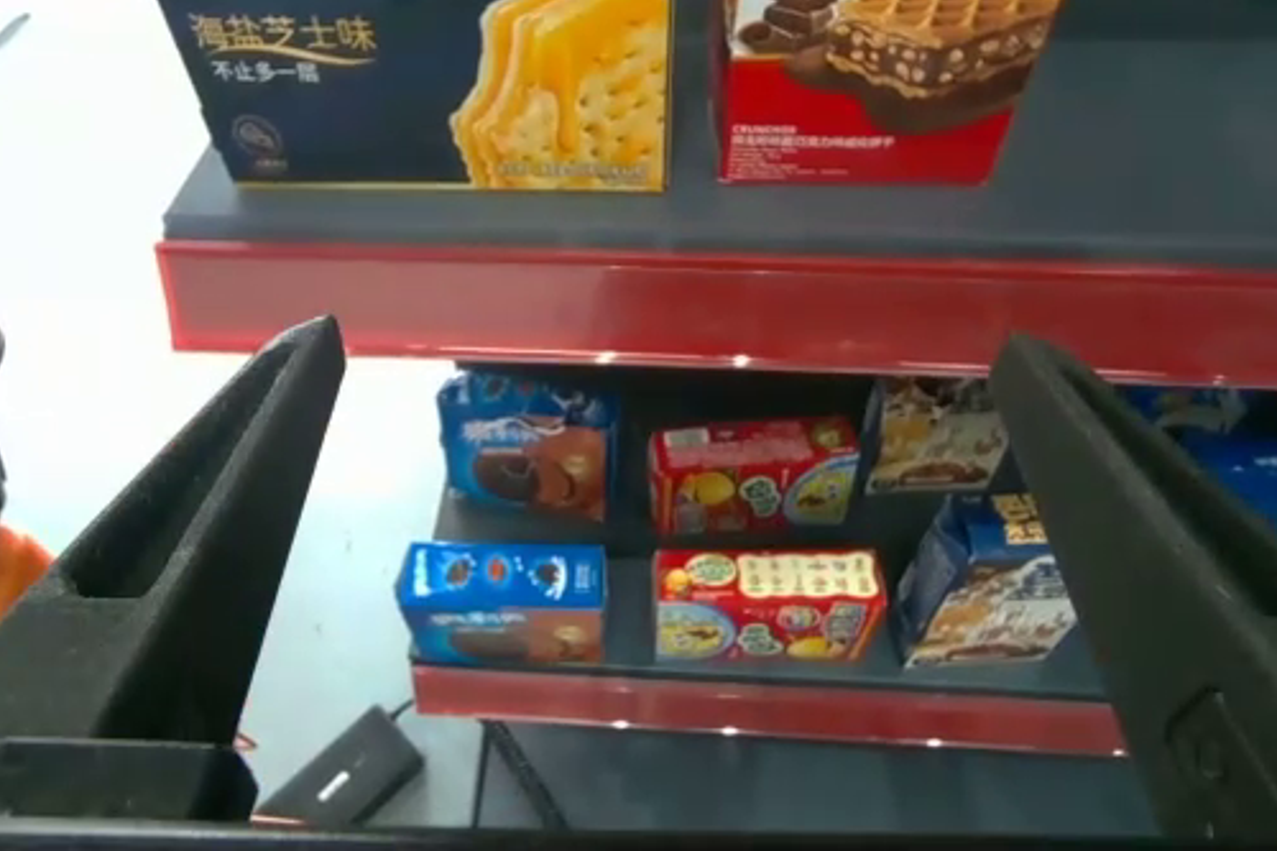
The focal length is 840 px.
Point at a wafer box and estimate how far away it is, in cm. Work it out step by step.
Location: (887, 21)
Edge pixels: (716, 57), (1038, 57)
Apparent span = 1038 - 716 = 322 px
True span ≈ 9.6 cm
Depth = focal length × true span / apparent span = 840 × 9.6 / 322 = 25.0 cm
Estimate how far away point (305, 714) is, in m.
1.067
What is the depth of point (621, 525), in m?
0.640
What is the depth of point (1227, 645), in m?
0.077
